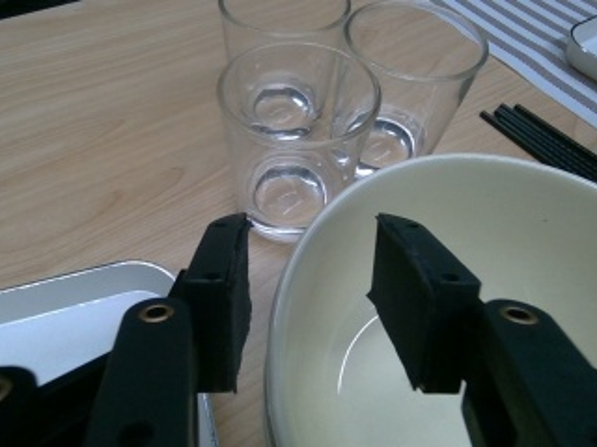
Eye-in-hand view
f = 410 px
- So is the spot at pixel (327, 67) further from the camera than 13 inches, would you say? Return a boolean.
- False
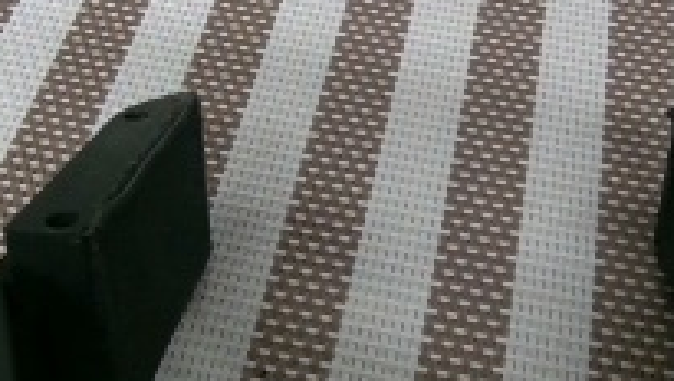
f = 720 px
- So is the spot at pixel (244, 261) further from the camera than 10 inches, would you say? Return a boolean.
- False
